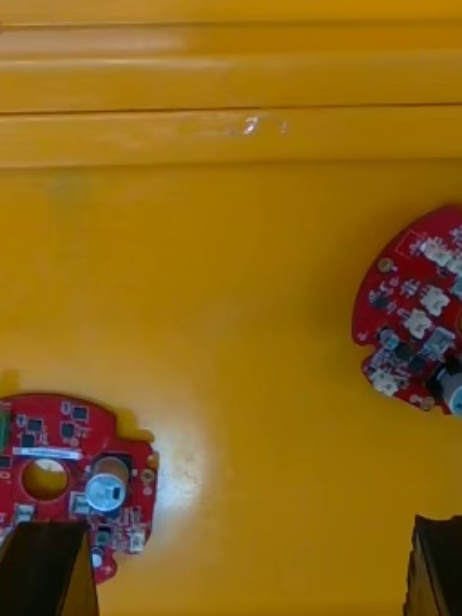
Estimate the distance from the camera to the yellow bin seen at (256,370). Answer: 29.8 cm.
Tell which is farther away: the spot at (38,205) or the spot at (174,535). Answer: The spot at (174,535).
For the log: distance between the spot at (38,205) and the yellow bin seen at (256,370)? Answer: 10.9 cm.
